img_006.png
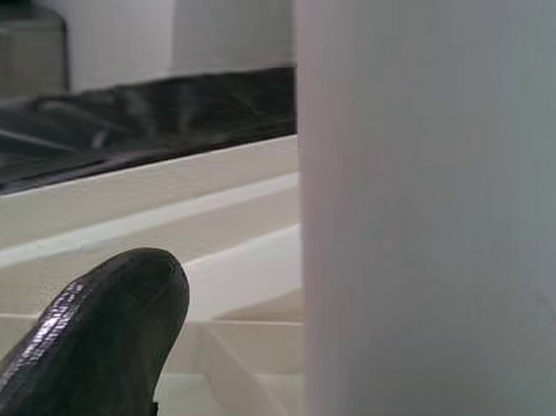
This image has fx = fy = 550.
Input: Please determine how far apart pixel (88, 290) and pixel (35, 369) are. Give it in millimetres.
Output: 15 mm
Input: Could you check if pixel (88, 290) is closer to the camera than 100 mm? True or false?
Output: True
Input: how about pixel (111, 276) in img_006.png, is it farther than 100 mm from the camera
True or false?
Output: False
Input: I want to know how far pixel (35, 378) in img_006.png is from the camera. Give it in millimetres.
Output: 62 mm
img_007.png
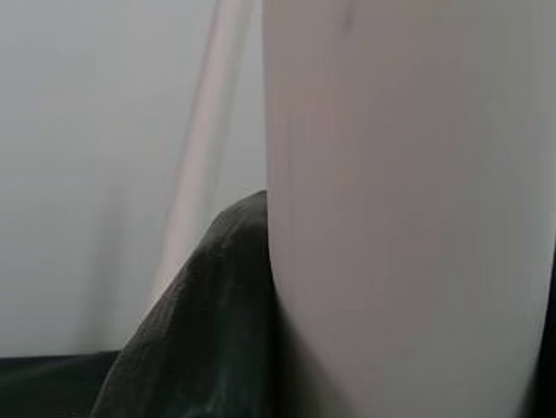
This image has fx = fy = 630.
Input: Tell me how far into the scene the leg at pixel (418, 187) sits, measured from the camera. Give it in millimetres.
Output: 55 mm
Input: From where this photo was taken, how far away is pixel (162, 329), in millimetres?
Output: 61 mm
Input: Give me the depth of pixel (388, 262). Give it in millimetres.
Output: 57 mm
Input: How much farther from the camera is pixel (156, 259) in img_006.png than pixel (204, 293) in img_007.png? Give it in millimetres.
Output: 27 mm
